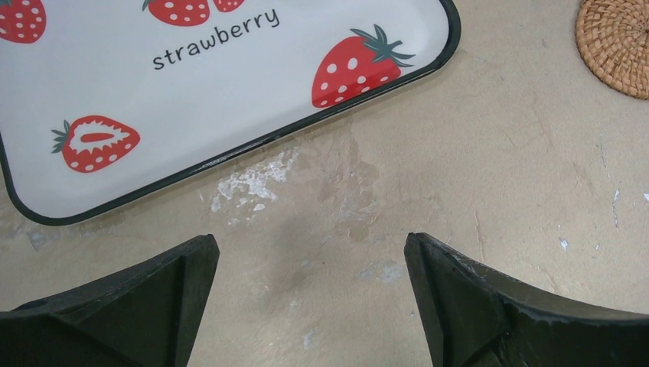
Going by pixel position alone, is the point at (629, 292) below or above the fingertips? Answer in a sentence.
The point at (629, 292) appears below the fingertips in the frame.
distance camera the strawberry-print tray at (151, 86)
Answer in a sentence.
The strawberry-print tray sits about 0.259 metres away.
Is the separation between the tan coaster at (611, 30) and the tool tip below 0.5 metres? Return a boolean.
true
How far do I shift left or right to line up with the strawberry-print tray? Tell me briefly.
Close to 0.133 metres to the left.
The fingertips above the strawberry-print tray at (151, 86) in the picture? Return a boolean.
False.
